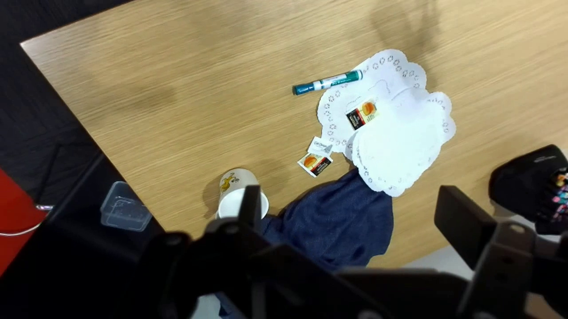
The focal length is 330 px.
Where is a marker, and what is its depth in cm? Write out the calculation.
Location: (328, 83)
Edge pixels: (292, 92), (362, 73)
Apparent size = sqrt((362 - 292)**2 + (92 - 73)**2) = 73 px
True size ~ 13.4 cm
Depth = focal length * true size / apparent size = 330 * 13.4 / 73 = 60.6 cm
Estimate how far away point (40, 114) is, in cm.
115.8
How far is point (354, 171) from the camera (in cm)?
73.4
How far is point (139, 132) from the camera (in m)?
0.572
